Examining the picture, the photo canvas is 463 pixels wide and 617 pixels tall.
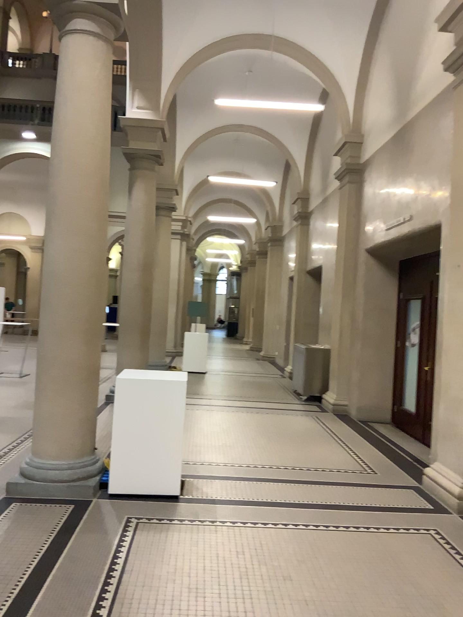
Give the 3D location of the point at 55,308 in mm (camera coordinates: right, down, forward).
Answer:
(-1470, 57, 4324)

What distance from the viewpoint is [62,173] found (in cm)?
441

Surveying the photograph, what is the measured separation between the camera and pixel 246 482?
15.6 ft

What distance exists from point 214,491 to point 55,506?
51.7 inches

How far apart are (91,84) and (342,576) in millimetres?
4206

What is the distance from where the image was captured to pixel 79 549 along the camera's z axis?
333 cm

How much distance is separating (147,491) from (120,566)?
3.81 feet

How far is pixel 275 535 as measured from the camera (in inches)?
146

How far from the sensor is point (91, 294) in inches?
178

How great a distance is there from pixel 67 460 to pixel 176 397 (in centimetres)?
108

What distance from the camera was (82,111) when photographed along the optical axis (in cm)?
441

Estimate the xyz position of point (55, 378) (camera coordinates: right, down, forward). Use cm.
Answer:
(-146, 64, 430)

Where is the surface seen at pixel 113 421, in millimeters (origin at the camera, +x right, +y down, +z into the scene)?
(-994, 1018, 4367)

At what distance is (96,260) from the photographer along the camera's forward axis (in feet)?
14.9

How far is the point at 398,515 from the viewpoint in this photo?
423 cm

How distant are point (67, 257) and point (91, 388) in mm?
1162

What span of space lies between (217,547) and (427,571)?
4.49 feet

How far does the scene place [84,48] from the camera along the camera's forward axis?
14.4 feet
